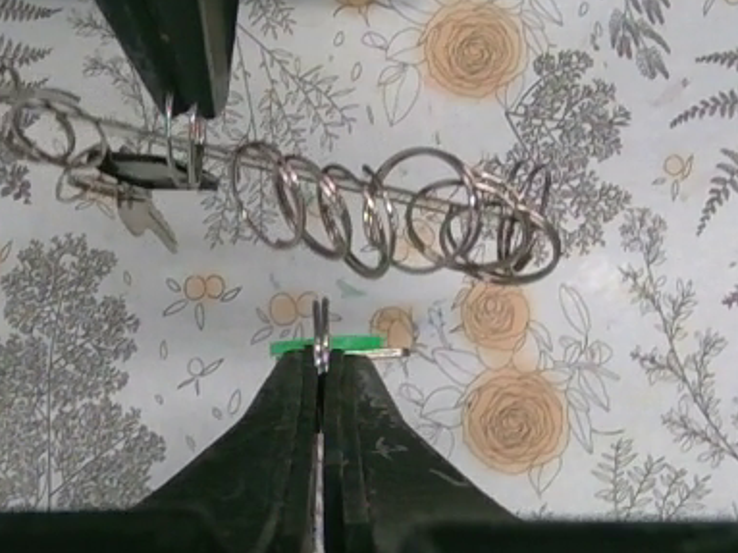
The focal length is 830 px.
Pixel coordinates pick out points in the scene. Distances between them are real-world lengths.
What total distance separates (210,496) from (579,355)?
25.7 centimetres

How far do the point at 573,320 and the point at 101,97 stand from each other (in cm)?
21.2

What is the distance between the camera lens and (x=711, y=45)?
327mm

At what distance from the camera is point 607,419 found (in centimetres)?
31.7

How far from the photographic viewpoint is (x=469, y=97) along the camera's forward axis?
33.1 cm

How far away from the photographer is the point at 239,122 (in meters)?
0.336

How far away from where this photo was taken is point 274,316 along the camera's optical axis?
12.92 inches

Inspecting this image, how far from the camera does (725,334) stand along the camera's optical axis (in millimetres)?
317

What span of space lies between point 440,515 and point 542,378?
252mm

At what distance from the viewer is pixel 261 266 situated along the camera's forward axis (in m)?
0.331

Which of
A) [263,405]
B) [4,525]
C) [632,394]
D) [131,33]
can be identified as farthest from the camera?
[632,394]

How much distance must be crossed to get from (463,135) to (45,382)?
0.195 metres

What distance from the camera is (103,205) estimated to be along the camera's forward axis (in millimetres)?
337

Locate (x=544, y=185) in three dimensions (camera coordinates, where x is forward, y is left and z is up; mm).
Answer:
(326, -68, 35)

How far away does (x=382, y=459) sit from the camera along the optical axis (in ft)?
0.306

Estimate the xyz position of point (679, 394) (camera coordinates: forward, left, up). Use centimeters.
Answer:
(31.6, -11.7, -4.4)

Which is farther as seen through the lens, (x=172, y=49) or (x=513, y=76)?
(x=513, y=76)

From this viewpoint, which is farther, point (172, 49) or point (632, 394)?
point (632, 394)

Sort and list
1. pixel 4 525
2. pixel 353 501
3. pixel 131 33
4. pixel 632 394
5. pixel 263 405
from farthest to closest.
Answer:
pixel 632 394, pixel 131 33, pixel 263 405, pixel 353 501, pixel 4 525

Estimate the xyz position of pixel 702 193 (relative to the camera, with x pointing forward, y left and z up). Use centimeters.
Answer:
(32.2, -12.8, 3.2)

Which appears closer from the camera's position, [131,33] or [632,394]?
[131,33]

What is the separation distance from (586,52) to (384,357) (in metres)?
0.145

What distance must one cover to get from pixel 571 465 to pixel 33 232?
234 millimetres
